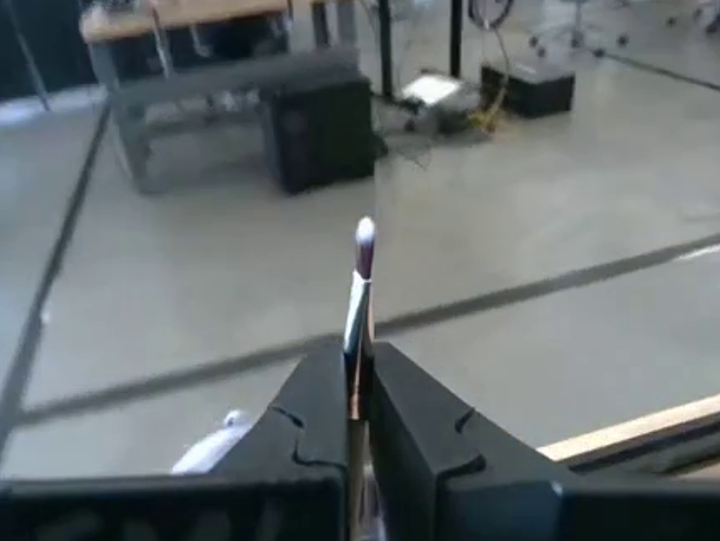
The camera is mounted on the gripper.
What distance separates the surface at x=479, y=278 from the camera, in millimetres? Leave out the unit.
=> 1877
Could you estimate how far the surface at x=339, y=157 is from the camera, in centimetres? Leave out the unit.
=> 245.5
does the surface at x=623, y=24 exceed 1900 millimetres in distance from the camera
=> Yes.
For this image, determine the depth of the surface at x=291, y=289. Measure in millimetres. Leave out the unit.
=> 1887
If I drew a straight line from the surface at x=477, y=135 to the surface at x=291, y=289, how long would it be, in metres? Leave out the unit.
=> 1.499
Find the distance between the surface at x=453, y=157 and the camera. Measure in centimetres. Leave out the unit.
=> 267.9
